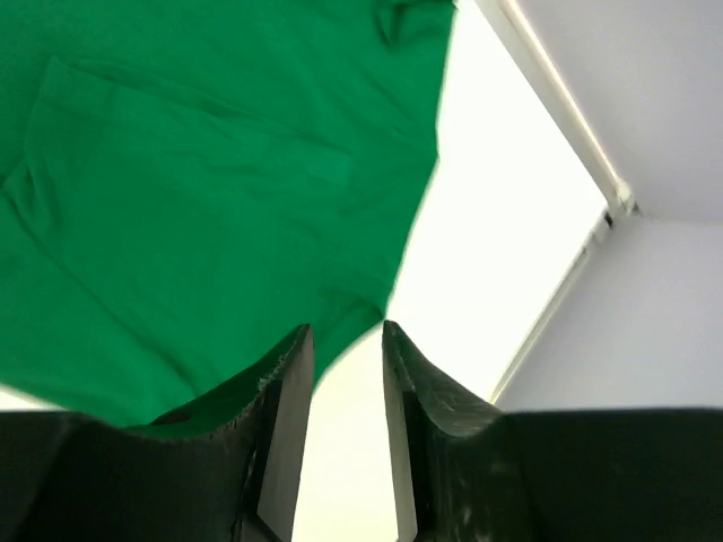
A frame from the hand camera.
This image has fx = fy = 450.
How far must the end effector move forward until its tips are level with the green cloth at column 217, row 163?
14.1cm

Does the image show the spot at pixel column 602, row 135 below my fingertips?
no

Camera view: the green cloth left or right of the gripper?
left

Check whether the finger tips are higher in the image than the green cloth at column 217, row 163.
no

